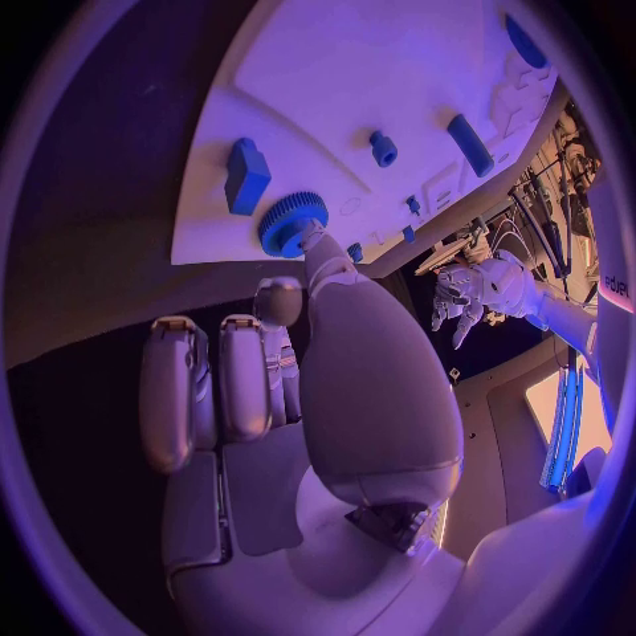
Between pixel (231, 134) and the gear at (290, 221), which is at greater depth?
gear at (290, 221)
How much distance lies between the gear at (290, 221) and the block at (247, 174), point to point in cm? Digits only.
6.6
Work out which of pixel (419, 309) and pixel (171, 160) is closer to the camera.
pixel (171, 160)
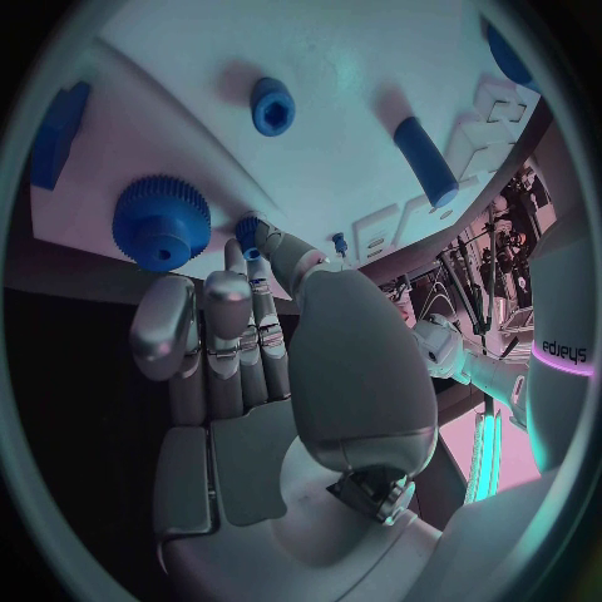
Between pixel (420, 157) and the small blue gear at (250, 230), which is at greater depth?
small blue gear at (250, 230)
How much distance lies between pixel (354, 237) and the small blue gear at (250, 230), point to point in cm? Digits only.
13.9
Work out which of pixel (354, 116) and pixel (385, 232) is closer to the camera.
pixel (354, 116)
